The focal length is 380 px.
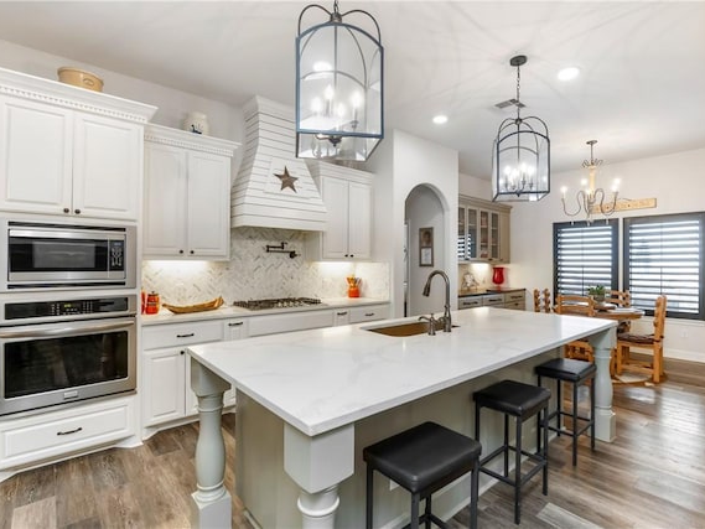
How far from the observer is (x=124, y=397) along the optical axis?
9.30 feet

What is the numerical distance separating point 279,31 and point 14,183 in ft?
6.45

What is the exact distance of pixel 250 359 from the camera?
5.81 feet

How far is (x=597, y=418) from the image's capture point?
9.50ft

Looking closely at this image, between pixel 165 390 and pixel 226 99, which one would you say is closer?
pixel 165 390

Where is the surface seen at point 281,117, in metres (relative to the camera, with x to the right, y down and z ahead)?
(-0.72, -1.51, 3.94)

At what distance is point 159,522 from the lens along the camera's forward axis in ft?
6.76

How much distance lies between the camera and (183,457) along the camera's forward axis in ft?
8.94

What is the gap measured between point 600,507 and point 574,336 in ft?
3.11

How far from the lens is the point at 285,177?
392 cm

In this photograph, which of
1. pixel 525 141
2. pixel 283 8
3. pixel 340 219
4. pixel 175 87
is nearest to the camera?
pixel 283 8

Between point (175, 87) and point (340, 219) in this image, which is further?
point (340, 219)

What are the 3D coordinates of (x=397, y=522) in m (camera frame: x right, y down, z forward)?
(0.22, 1.29, 1.90)

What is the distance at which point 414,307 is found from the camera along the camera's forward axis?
19.7ft

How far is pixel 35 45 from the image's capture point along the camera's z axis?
9.58 ft

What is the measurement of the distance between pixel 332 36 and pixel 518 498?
2444 mm

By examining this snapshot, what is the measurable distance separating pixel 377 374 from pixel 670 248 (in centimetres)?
590

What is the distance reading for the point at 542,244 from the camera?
6.70 meters

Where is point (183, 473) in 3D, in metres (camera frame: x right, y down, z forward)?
(-1.09, 1.36, 2.51)

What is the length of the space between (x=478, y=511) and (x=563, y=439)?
4.15ft

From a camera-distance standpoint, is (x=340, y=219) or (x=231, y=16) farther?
(x=340, y=219)

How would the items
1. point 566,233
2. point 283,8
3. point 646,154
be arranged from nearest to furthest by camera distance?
point 283,8
point 646,154
point 566,233

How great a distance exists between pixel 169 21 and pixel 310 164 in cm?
204
